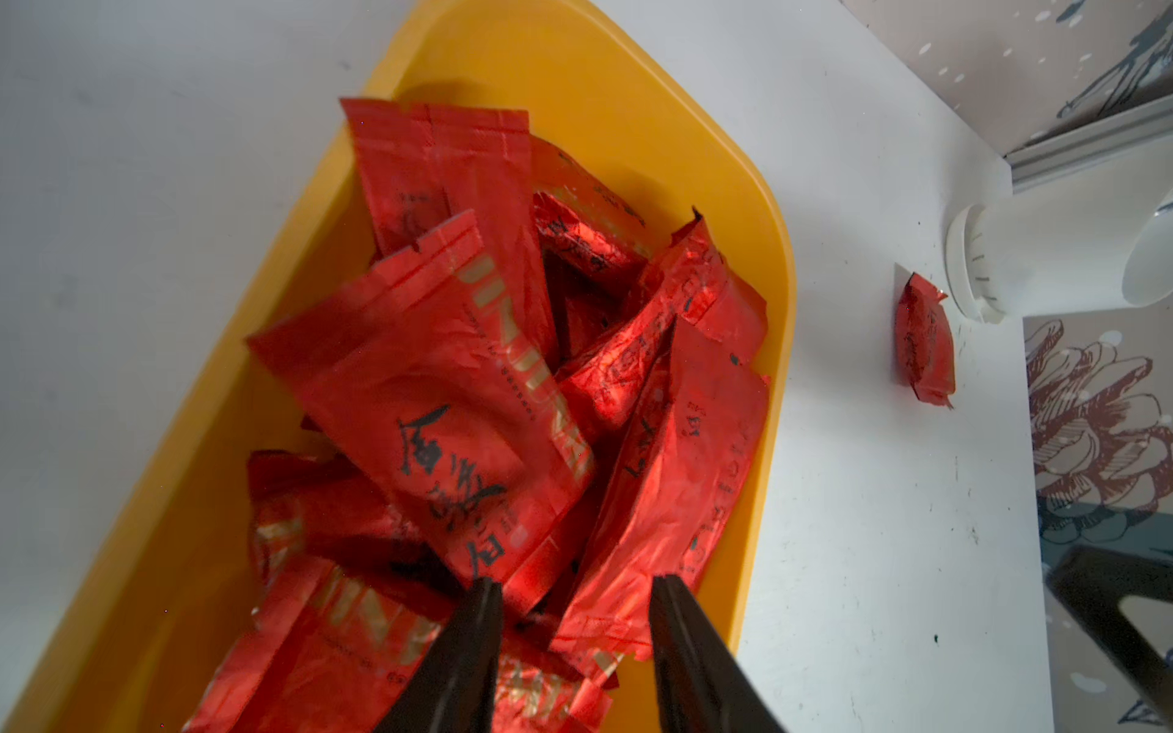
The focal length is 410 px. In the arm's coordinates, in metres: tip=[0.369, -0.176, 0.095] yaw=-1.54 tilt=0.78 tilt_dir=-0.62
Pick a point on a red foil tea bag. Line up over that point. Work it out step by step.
Red foil tea bag: pixel (409, 362)
Spot straight below the gripper: (524, 552)
Offset right in the picture ≈ -0.036 m
Offset up in the picture ≈ 0.050 m
Picture right, in the arm's axes = (cos(yaw), sin(yaw)) = (cos(-1.54), sin(-1.54)) = (0.031, -1.000)
Picture up, in the arm's axes = (-sin(yaw), cos(yaw)) = (1.000, 0.031)
Move = offset right × picture right + offset up × picture up = -0.036 × (0.031, -1.000) + 0.050 × (1.000, 0.031) = (0.049, 0.038) m
Target = tip + move = (0.369, -0.176) + (0.049, 0.038) = (0.418, -0.138) m
Length of the move = √(0.049² + 0.038²) = 0.062 m
Lined up before moving (within 0.02 m)? 0.062 ≥ 0.02, so no
